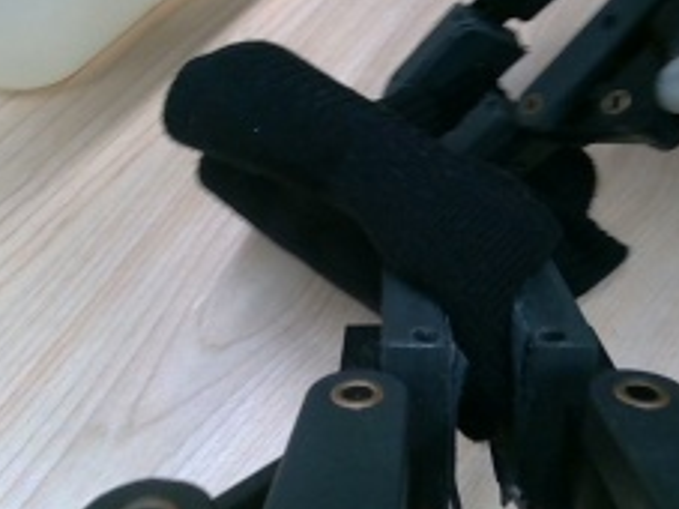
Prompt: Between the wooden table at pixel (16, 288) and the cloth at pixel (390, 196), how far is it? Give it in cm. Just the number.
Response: 14.0

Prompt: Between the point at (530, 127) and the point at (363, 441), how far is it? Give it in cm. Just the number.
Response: 10.0

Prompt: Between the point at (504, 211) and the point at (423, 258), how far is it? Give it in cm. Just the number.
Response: 1.3

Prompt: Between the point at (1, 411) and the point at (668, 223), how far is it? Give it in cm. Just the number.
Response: 20.0

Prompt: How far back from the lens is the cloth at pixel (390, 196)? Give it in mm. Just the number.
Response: 93

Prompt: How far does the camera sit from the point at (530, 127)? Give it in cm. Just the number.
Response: 14.4

